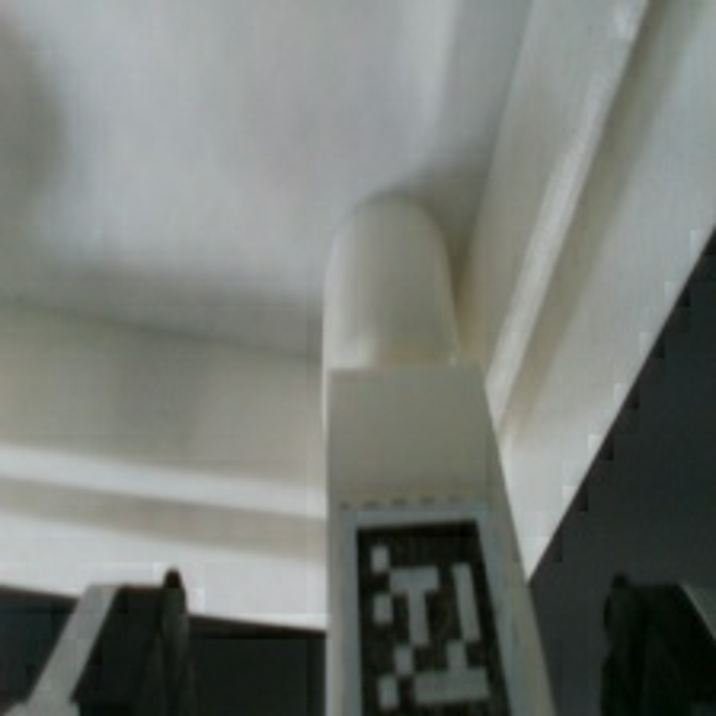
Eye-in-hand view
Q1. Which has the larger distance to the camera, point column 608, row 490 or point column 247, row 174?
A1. Point column 608, row 490.

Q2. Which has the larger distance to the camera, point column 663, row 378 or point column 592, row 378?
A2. Point column 663, row 378.

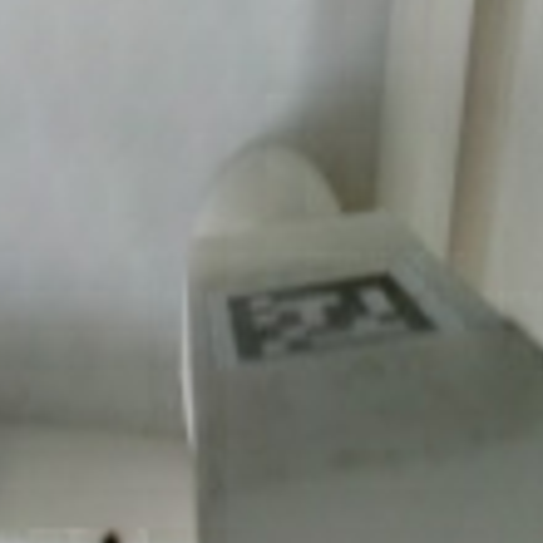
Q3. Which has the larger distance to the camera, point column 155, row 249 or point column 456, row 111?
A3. Point column 155, row 249.

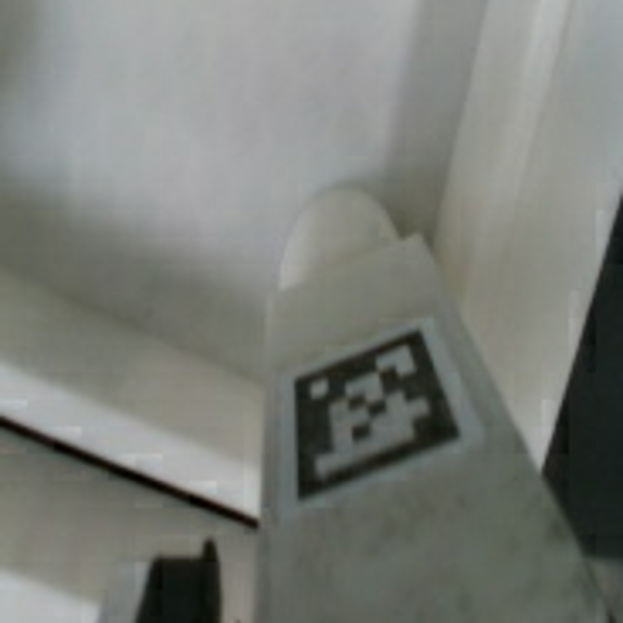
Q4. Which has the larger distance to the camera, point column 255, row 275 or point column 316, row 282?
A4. Point column 255, row 275.

